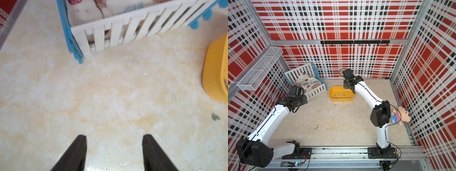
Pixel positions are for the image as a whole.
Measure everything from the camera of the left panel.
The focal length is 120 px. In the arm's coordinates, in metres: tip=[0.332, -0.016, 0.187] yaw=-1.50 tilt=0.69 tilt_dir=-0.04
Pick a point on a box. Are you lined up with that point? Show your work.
Box: at (213, 62)
Where the gripper would land if lowered straight down: (105, 115)
Offset right in the image ≈ 0.226 m
Offset up in the image ≈ 0.103 m
Image right, in the arm's axes = (cos(yaw), sin(yaw)) = (cos(-1.50), sin(-1.50)) = (0.071, -0.997)
Image up, in the arm's axes = (-sin(yaw), cos(yaw)) = (0.997, 0.071)
Move = offset right × image right + offset up × image up = 0.226 × (0.071, -0.997) + 0.103 × (0.997, 0.071) = (0.119, -0.218) m
Target = tip + move = (0.332, -0.016) + (0.119, -0.218) = (0.451, -0.234) m
Distance to move = √(0.119² + (-0.218)²) = 0.248 m
Lined up (within 0.02 m)? 0.248 ≥ 0.02, so no
